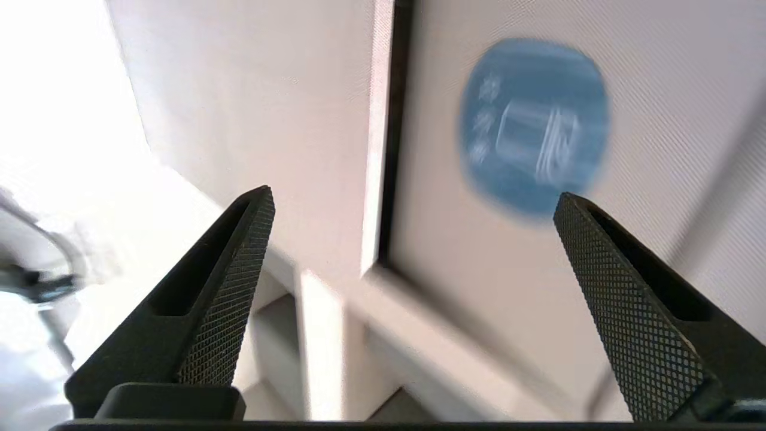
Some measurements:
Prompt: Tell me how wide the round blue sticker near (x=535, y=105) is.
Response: 7.7cm

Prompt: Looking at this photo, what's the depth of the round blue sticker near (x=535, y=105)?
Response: 18.7cm or so.

